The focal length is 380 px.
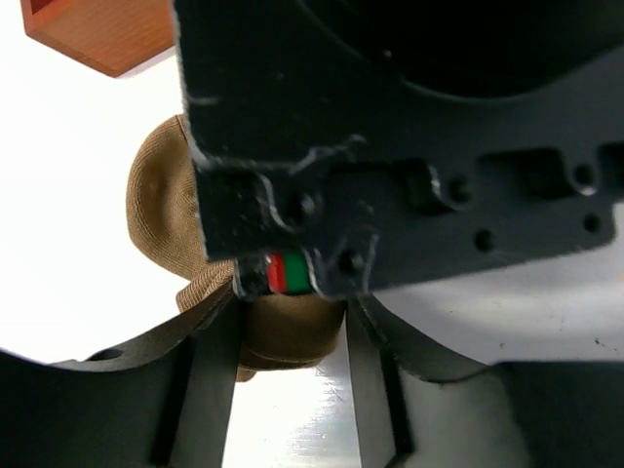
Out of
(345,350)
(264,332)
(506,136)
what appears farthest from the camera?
(345,350)

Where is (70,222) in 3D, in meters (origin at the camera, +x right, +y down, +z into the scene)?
(-0.144, -0.008, 0.227)

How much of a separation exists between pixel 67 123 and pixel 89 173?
0.04 meters

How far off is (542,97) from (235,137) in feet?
0.14

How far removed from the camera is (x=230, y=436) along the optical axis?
179 millimetres

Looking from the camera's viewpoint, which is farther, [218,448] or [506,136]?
[218,448]

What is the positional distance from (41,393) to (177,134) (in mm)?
142

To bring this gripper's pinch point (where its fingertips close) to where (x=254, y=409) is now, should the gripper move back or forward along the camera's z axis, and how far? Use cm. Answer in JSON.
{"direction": "forward", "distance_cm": 2.6}

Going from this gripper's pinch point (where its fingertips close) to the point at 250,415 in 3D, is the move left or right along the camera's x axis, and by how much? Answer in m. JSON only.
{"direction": "left", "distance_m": 0.022}

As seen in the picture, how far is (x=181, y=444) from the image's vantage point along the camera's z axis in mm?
74

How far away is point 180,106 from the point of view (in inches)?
7.83

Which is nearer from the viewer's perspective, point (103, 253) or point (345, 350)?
point (345, 350)

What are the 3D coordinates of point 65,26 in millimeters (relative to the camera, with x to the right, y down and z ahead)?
(-114, -98, 176)

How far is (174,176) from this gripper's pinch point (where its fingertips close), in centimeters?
7.4

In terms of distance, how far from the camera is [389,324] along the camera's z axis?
0.09 metres

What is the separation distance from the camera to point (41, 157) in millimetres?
240

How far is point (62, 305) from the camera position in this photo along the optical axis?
8.92 inches

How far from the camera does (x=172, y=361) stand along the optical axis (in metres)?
0.07

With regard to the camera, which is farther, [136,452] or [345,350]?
[345,350]

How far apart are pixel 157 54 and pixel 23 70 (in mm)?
117

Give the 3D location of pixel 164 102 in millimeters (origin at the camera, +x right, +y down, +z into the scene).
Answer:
(-79, -72, 204)

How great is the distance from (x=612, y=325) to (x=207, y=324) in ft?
0.43

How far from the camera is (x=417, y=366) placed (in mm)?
64

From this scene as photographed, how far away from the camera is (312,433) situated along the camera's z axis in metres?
0.16

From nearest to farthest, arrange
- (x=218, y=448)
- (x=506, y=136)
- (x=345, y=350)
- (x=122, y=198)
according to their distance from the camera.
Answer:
(x=506, y=136)
(x=218, y=448)
(x=345, y=350)
(x=122, y=198)

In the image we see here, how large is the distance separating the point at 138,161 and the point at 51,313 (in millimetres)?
135

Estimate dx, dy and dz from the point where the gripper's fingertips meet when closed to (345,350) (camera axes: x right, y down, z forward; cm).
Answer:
(2.1, 3.0, 1.1)
